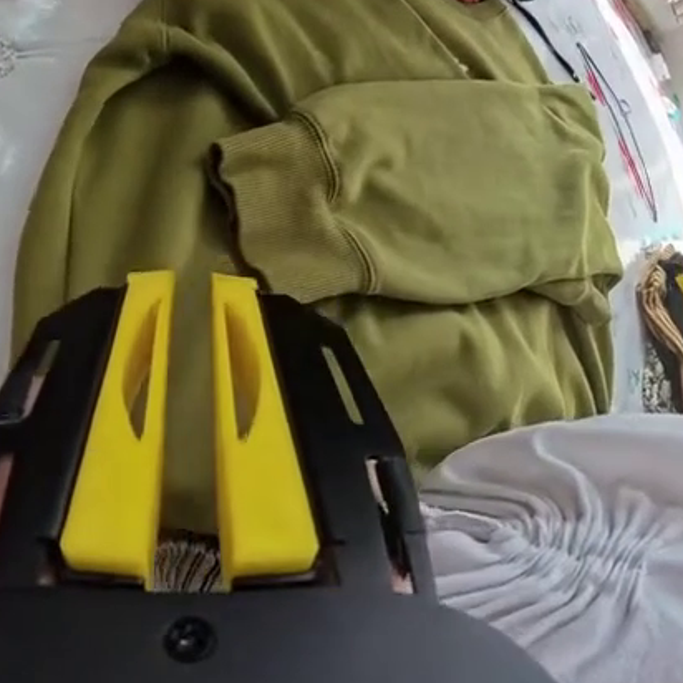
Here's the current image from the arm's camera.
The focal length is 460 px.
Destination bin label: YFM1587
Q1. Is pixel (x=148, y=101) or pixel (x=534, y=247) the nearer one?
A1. pixel (x=148, y=101)

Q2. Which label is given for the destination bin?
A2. YFM1587

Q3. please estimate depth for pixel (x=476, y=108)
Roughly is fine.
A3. 16 in

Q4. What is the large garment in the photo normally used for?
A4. Wearing on the upper body

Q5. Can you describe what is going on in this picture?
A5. A black gripper with two yellow jaws is held over a long-sleeved garment laid out on a pale surface, with one sleeve folded across it. A light-coloured gathered cloth lies at the lower right, and a few other items sit along the right side.

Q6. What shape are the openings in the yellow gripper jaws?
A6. Long, narrow and pointed, with a curved side

